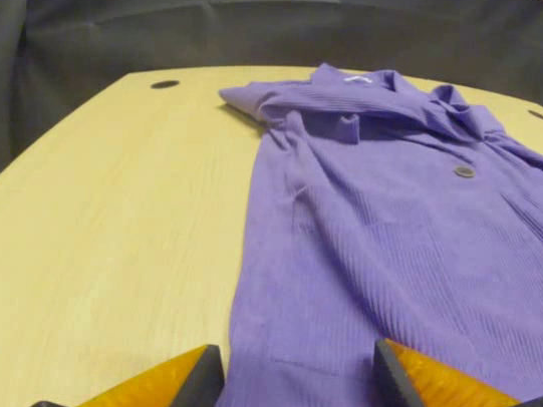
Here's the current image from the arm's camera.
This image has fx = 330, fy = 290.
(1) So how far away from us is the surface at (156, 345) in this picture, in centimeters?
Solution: Around 16.5 cm
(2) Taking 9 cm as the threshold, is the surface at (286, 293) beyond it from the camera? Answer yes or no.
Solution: Yes
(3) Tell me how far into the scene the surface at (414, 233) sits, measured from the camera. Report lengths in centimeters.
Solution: Around 23.8 cm
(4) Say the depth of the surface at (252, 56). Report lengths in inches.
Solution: Around 28.7 in
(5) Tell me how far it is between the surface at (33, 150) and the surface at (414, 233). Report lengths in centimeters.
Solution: Around 51.5 cm
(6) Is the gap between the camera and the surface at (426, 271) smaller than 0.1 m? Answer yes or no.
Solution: No
